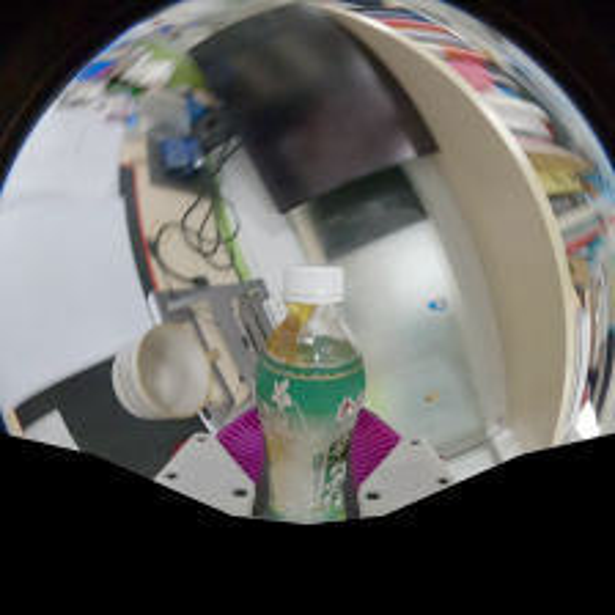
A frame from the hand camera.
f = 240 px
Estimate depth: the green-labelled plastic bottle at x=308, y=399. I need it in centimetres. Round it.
9 centimetres
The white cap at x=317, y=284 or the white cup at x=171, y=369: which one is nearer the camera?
the white cap
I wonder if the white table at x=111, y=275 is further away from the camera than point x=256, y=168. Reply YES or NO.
NO
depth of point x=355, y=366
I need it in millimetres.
103 millimetres
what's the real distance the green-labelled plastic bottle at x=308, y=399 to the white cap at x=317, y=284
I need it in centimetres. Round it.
5 centimetres
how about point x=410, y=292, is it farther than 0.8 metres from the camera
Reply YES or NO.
NO
